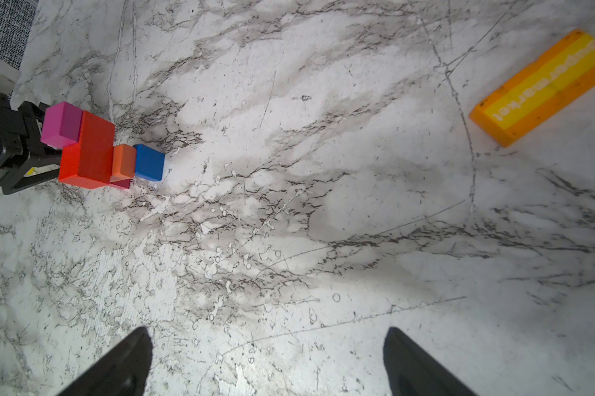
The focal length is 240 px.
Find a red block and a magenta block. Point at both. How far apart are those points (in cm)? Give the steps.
Red block: pixel (91, 152), depth ≈ 21.9 cm
Magenta block: pixel (61, 124), depth ≈ 20.1 cm
Difference across the image ≈ 2.2 cm
Depth difference = 21.9 - 20.1 = 1.8 cm
Straight-line distance = √(difference across the image² + depth difference²) = √(2.2² + 1.8²) = 2.8 cm
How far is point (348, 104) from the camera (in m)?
0.191
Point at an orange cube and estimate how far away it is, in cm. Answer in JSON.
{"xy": [123, 161], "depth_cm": 23.2}
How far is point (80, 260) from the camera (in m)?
0.307
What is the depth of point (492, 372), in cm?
13.2
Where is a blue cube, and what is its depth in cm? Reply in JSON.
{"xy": [149, 162], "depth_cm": 25.6}
